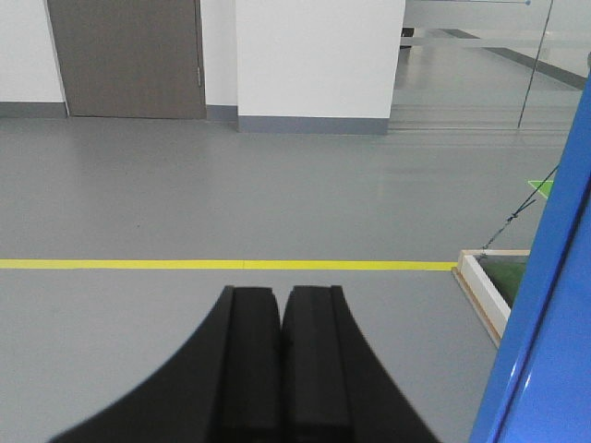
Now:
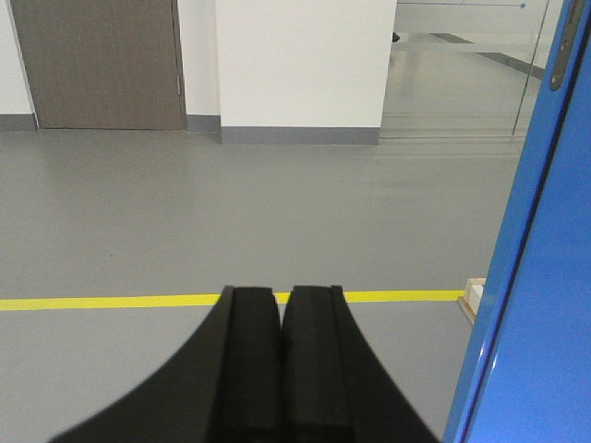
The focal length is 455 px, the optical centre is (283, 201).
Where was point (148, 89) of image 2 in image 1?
[170, 80]
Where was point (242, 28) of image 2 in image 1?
[260, 22]
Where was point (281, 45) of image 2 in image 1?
[296, 39]
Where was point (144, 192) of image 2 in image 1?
[166, 173]
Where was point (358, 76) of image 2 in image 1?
[369, 69]
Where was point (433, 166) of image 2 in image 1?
[439, 155]
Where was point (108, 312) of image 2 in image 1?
[135, 272]
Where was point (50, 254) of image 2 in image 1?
[82, 224]
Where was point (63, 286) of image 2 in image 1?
[95, 250]
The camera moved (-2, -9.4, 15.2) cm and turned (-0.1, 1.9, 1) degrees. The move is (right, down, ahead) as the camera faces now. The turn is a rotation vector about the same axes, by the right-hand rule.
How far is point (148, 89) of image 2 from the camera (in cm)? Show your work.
Match in image 1: (170, 80)
Lens distortion: small
Without the rotation = (170, 80) rotated by (0.1, -1.9, -1) degrees = (152, 80)
Parallax in y = 80 − 89 = -9 px, too small to triangulate
Depth by eye ≈ 287.1 cm
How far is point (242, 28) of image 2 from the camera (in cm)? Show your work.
Match in image 1: (260, 22)
Lens distortion: small
Without the rotation = (260, 22) rotated by (0.1, -1.9, -1) degrees = (242, 21)
Parallax in y = 21 − 28 = -7 px, too small to triangulate
Depth by eye ≈ 249.5 cm
